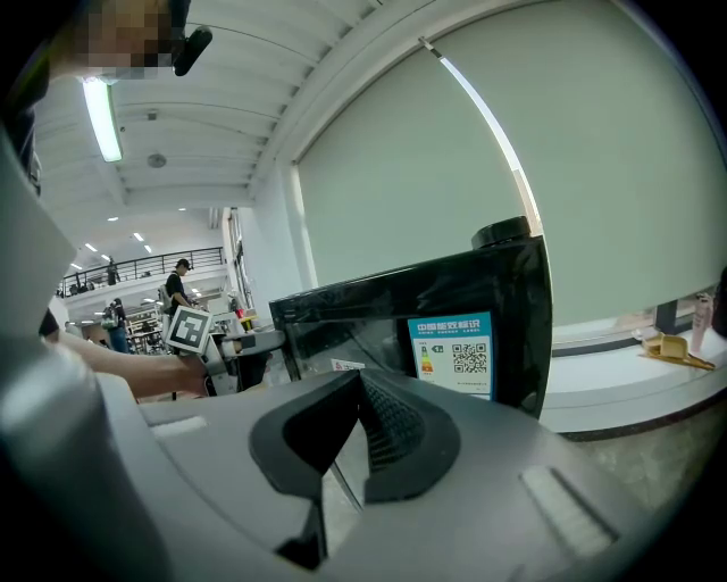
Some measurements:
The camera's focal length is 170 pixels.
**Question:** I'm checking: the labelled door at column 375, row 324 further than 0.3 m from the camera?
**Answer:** No

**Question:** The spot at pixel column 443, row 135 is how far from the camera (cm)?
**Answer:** Approximately 72.5 cm

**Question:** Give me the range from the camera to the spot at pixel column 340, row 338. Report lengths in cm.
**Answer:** Approximately 20.2 cm

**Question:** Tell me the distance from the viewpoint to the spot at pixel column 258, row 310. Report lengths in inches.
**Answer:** Approximately 120.2 in

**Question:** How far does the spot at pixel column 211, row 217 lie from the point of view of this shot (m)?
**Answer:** Approximately 4.565 m

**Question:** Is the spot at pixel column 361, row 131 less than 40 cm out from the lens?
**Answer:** No

